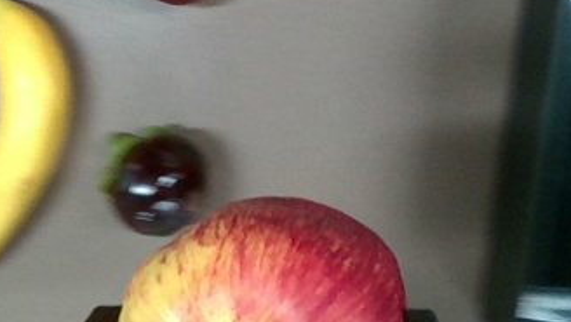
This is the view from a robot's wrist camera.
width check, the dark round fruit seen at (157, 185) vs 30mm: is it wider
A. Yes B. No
A. Yes
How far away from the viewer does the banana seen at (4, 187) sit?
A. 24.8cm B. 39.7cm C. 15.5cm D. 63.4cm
B. 39.7cm
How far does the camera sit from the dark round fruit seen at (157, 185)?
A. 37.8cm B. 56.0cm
A. 37.8cm
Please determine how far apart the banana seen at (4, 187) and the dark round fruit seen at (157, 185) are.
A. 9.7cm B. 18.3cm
A. 9.7cm
